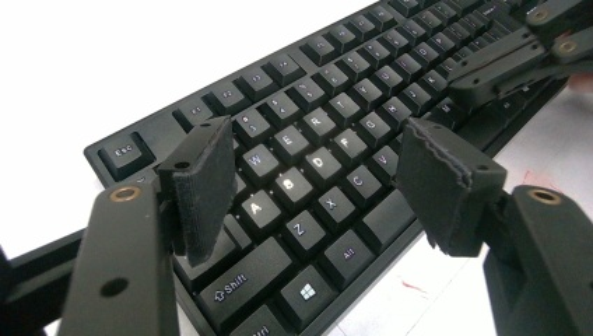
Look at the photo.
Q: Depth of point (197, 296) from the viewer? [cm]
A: Estimated at 11.6 centimetres.
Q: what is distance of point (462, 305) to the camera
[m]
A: 0.144 metres from the camera.
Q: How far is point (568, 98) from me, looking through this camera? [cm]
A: I'd estimate 22.2 centimetres.
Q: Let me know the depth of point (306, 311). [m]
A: Roughly 0.118 metres from the viewpoint.
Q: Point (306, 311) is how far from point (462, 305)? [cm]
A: Around 8.0 centimetres.
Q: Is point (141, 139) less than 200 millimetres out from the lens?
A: yes
